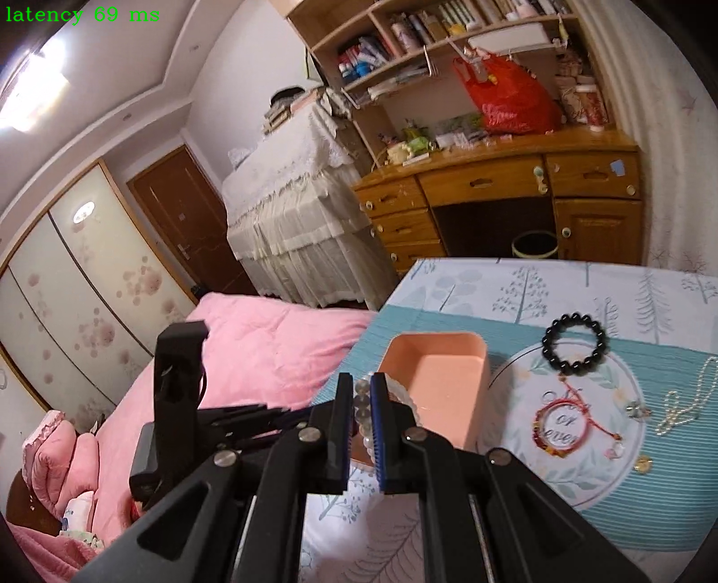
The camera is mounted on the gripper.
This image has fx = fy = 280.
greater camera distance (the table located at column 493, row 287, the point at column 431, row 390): table located at column 493, row 287
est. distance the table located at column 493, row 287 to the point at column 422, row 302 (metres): 0.122
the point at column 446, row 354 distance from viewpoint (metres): 0.344
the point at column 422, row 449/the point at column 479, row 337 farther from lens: point at column 479, row 337
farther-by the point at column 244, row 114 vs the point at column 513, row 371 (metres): 1.459
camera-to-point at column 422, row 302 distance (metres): 0.454
